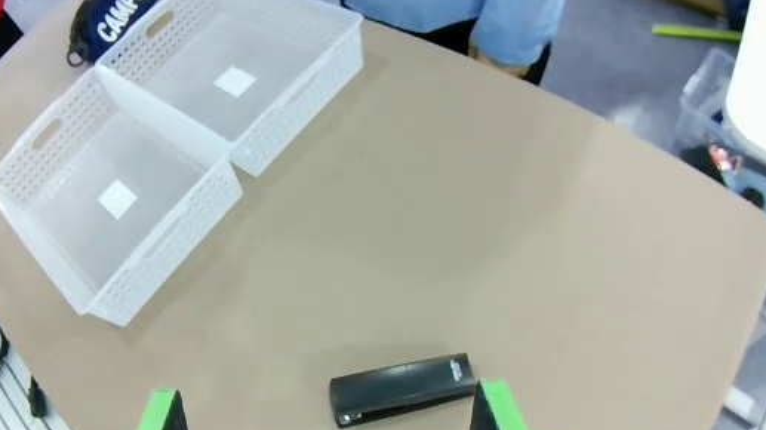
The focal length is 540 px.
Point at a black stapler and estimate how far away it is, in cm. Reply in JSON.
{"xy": [403, 387], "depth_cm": 40.3}
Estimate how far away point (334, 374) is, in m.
0.463
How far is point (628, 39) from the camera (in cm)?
169.3
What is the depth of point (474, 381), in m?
0.402
